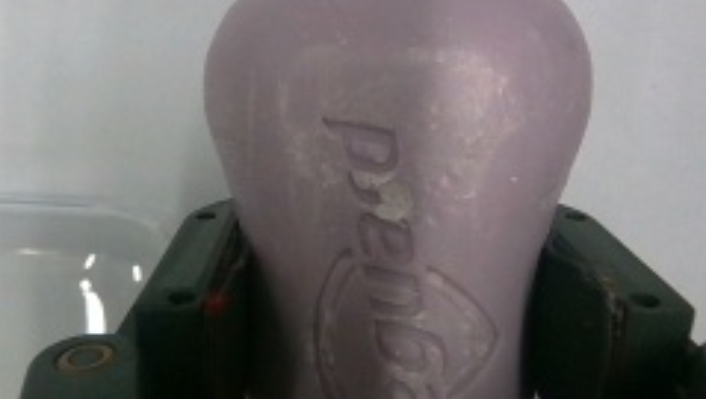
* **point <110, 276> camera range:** 15.4 cm.
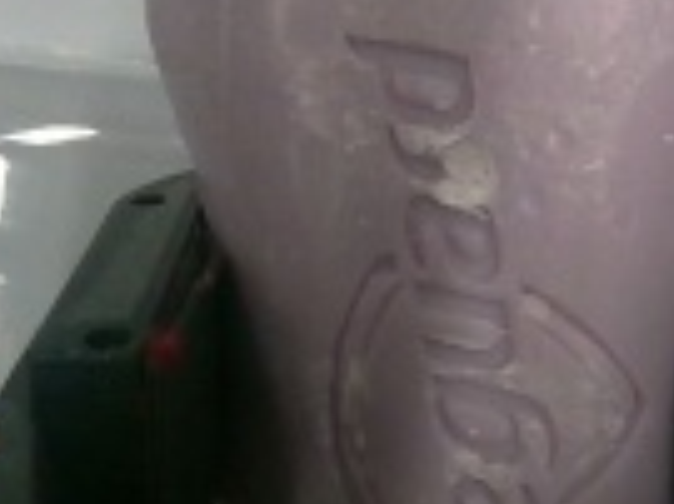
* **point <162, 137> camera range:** 17.0 cm.
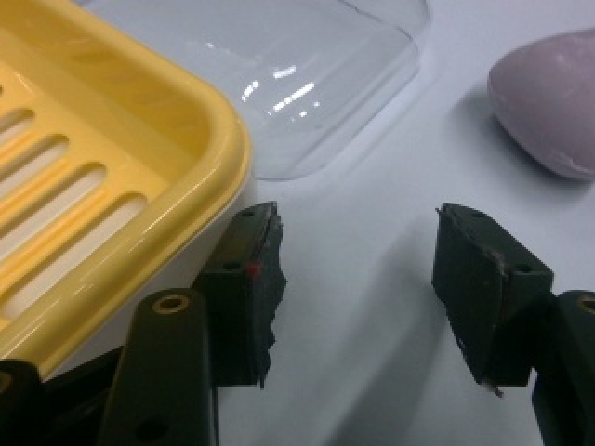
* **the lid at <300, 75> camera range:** 15.3 cm.
